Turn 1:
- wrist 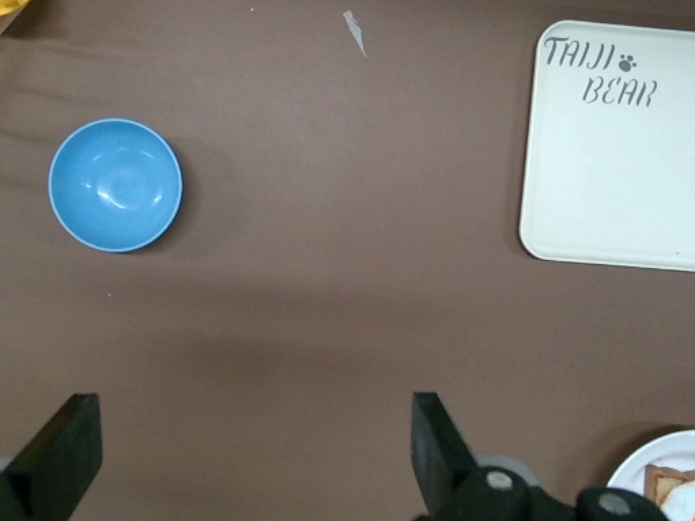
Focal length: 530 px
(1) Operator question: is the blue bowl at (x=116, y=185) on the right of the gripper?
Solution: no
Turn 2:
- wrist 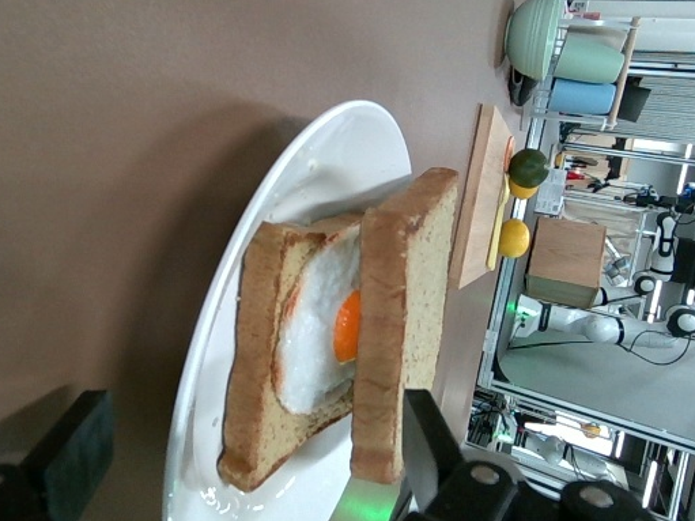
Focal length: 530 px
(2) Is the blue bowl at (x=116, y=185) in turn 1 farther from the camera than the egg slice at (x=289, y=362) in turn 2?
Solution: yes
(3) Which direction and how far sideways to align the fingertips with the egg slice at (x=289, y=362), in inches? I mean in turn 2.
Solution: 0.4 in right
